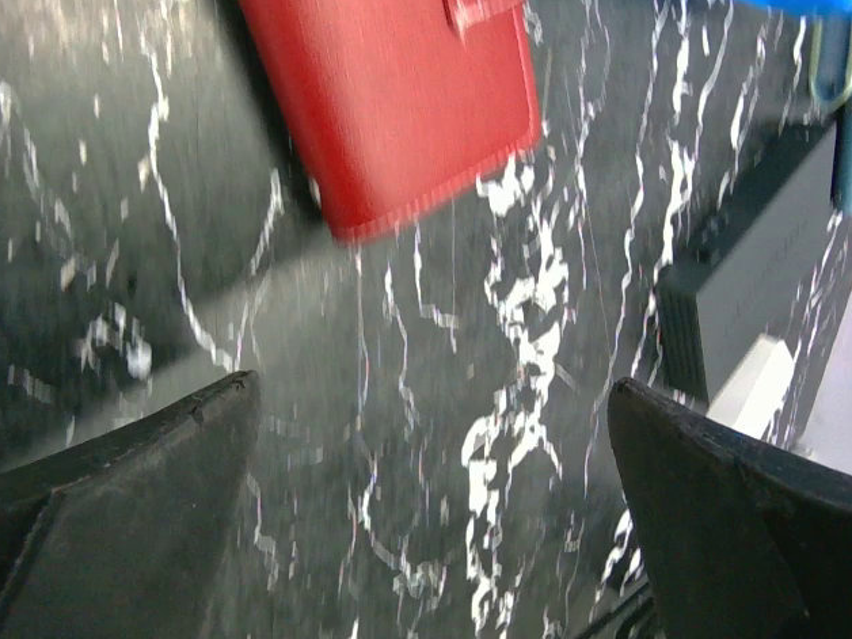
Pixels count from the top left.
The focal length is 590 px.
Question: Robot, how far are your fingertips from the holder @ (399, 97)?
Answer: Approximately 74 millimeters.

